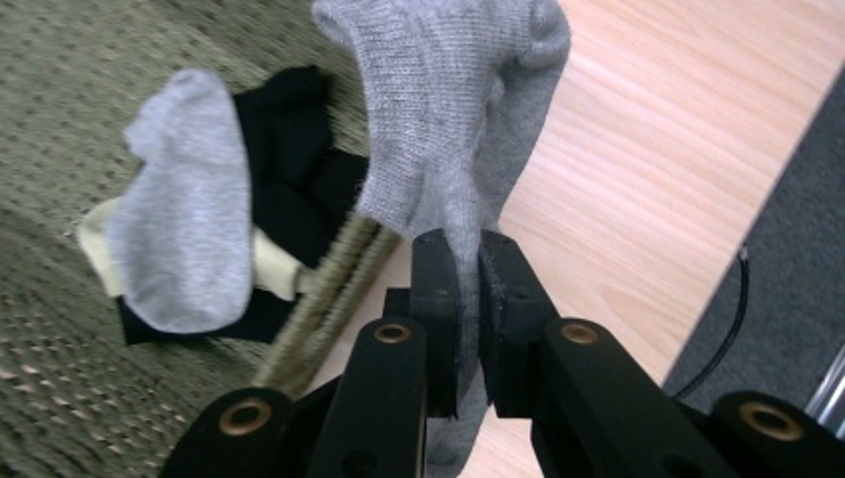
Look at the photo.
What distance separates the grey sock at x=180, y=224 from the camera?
23.6 centimeters.

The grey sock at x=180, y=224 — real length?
14.6 centimeters.

